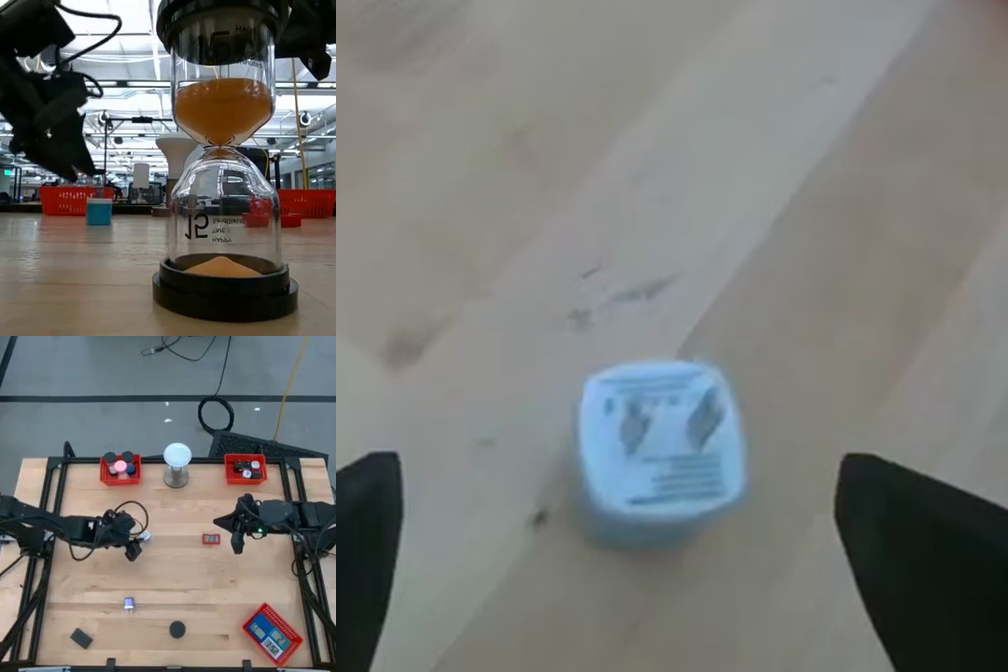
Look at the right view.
How far is the small light-blue cube at (658, 455) to pixel (589, 404)? Use cm. Format: JSON
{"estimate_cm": 1.6}
Which is closer to where the photo was taken from, the small light-blue cube at (658, 455) or pixel (395, 447)? Format: JSON
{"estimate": "small light-blue cube at (658, 455)"}
Kindly provide the distance between pixel (925, 628) and pixel (512, 87). Use cm. Format: JSON
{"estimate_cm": 17.5}
